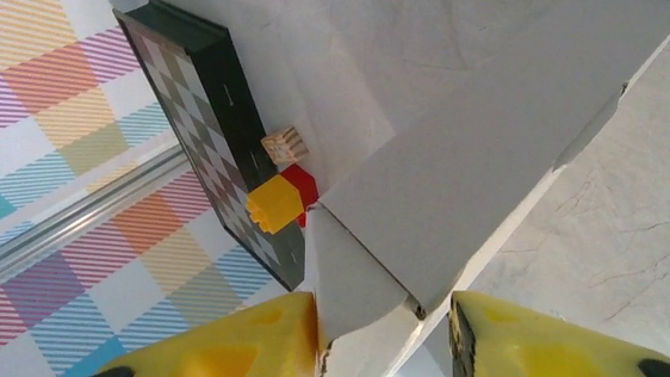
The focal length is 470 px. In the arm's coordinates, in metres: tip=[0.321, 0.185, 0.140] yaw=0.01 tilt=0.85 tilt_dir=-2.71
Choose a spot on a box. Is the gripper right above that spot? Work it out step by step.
Box: pixel (501, 160)
Where the gripper would land: (383, 314)
Offset right in the image ≈ -0.002 m
Offset up in the image ≈ 0.017 m
Image right, in the arm's axes = (cos(yaw), sin(yaw)) = (cos(0.01), sin(0.01)) = (1.000, 0.010)
Image up, in the arm's axes = (-sin(yaw), cos(yaw)) = (-0.010, 1.000)
Move = offset right * image right + offset up * image up = -0.002 * (1.000, 0.010) + 0.017 * (-0.010, 1.000) = (-0.002, 0.017) m
Goal = tip + move = (0.321, 0.185) + (-0.002, 0.017) = (0.319, 0.202) m
Length of the move = sqrt((-0.002)^2 + 0.017^2) = 0.017 m
Lined up (within 0.02 m)? 0.017 < 0.02, so yes
